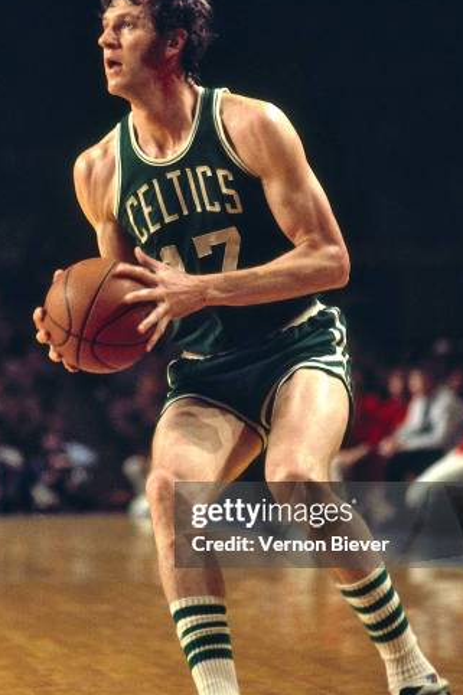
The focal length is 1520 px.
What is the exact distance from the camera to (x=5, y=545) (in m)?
10.2

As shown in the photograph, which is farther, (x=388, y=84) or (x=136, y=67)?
(x=388, y=84)

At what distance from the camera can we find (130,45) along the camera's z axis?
377 cm

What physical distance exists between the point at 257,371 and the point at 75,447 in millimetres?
10519

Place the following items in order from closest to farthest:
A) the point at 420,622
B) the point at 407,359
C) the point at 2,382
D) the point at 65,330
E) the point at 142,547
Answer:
the point at 65,330, the point at 420,622, the point at 142,547, the point at 407,359, the point at 2,382

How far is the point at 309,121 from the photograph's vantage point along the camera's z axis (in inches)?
573

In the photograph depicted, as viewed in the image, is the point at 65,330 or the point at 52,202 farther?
the point at 52,202

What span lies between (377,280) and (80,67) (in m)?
3.75

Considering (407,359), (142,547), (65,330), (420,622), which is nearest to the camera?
(65,330)

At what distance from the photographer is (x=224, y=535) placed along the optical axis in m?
10.9

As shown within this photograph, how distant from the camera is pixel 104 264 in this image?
3.69 metres

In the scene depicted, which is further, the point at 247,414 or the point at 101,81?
the point at 101,81

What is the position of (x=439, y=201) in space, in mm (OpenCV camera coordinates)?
(2150, -1515, 15768)

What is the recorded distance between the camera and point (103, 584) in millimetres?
7958

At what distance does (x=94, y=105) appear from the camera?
1479cm

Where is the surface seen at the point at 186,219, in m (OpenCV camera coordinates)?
(-0.11, -0.32, 3.83)

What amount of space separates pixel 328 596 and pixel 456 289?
8.76 metres

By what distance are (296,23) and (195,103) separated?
10.8 m

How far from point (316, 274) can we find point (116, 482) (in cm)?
1069

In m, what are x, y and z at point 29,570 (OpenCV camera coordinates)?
(-1.15, 1.27, 8.63)

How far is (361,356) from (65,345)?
11475 mm

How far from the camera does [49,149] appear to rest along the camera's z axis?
15714 mm

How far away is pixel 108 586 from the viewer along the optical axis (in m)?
7.89
